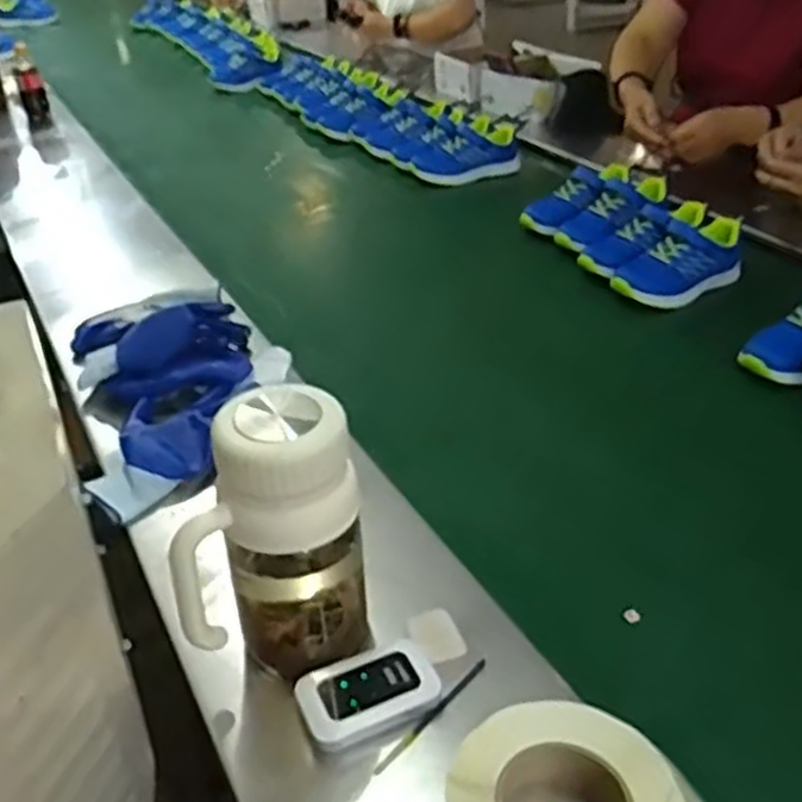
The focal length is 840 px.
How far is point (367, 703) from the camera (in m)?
0.585
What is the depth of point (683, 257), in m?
1.138
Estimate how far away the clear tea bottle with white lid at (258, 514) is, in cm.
58.7
